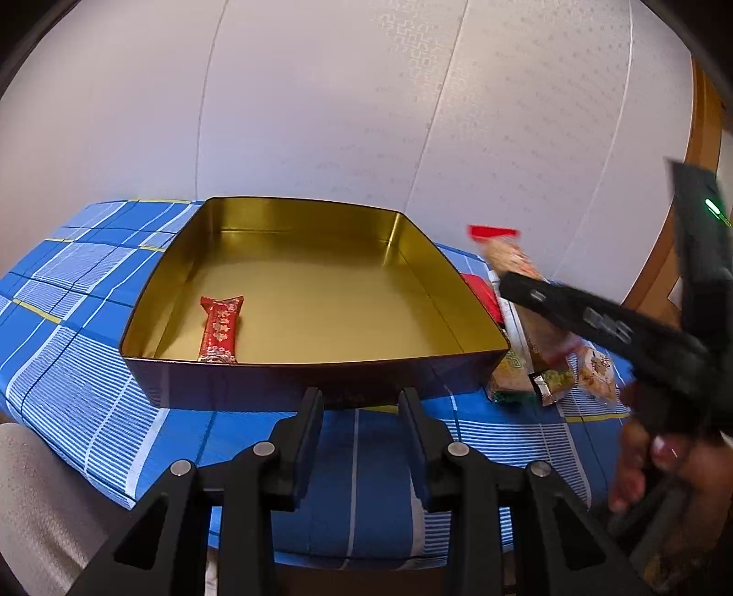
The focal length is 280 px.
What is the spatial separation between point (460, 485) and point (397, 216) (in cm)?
37.7

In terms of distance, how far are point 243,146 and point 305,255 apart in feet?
0.844

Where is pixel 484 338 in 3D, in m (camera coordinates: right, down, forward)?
(0.108, 0.016, 0.231)

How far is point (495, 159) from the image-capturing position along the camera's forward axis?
15.77 inches

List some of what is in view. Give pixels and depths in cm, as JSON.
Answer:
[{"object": "bar", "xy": [221, 329], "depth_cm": 18.3}, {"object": "tin", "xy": [316, 293], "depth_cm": 28.1}]

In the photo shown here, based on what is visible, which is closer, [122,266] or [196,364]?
[196,364]

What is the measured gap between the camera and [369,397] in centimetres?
18.6

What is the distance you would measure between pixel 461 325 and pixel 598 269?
0.599 meters

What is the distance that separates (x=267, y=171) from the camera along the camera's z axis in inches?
16.46

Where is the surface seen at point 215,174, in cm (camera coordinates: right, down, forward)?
(-26.1, -26.0, 41.0)

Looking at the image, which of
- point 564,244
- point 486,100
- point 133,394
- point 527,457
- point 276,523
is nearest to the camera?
point 276,523

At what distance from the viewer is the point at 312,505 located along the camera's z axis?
13.3 centimetres

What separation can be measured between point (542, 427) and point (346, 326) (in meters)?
0.210

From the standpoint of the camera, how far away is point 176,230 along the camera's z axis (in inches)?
12.86

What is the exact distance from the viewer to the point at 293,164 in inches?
16.31

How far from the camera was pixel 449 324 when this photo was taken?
11.20 inches

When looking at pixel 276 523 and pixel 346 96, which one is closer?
pixel 276 523

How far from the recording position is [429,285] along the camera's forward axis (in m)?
0.324
